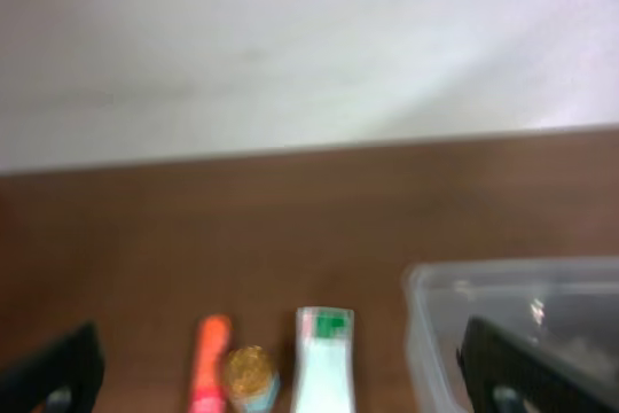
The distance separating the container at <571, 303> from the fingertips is 37 cm.
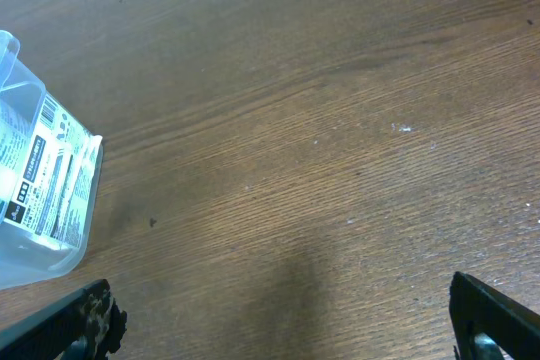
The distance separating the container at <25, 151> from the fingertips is 17 cm.
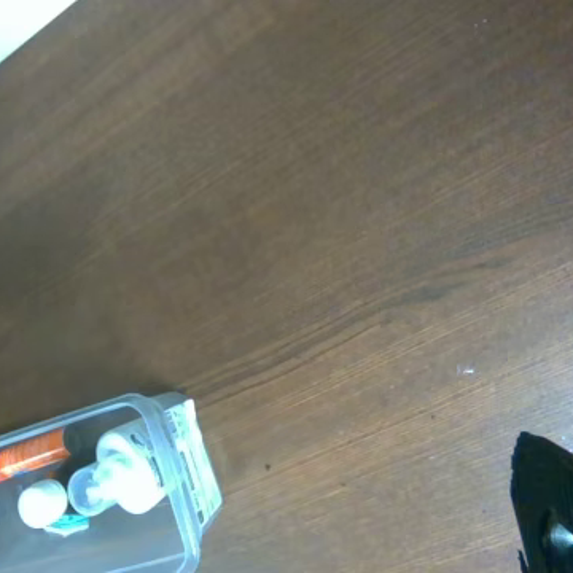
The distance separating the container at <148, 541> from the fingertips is 43 cm.
